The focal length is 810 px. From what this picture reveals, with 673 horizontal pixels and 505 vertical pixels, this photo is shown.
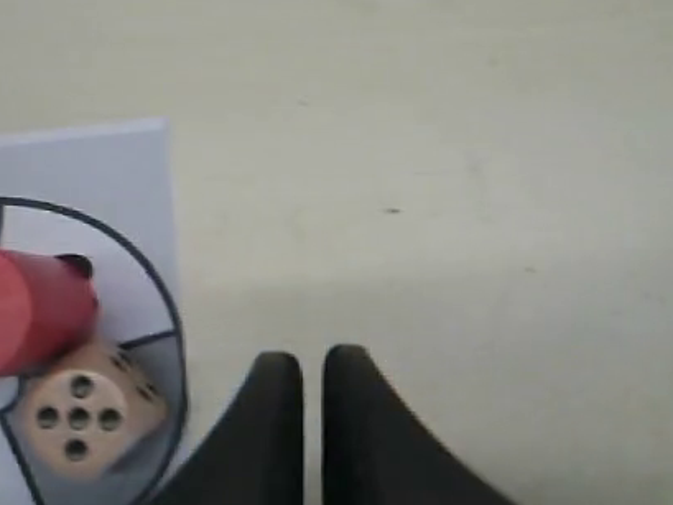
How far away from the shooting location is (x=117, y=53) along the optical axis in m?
0.245

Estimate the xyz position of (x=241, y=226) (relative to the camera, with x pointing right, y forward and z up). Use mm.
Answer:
(-29, 243, 8)

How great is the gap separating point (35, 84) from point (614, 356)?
0.191 meters

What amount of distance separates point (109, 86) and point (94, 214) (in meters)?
0.040

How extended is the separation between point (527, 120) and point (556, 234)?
0.035 m

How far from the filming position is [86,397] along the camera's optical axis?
21.3 cm

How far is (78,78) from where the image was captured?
244 millimetres

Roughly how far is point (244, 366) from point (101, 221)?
62 mm

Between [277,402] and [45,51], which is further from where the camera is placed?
[45,51]

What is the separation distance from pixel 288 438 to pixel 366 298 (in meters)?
0.152

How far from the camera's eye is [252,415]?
0.094m

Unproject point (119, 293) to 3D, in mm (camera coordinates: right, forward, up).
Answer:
(-65, 240, -12)

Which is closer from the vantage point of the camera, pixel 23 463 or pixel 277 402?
pixel 277 402

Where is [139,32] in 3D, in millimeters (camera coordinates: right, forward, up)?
(-61, 245, 68)

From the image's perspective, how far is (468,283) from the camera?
0.799 ft

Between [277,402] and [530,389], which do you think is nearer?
[277,402]

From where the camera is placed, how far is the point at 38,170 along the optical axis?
0.242m

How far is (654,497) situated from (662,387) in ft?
0.101

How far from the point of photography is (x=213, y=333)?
9.47 inches

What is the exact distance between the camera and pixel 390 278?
24.3cm

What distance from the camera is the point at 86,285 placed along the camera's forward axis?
23.3cm
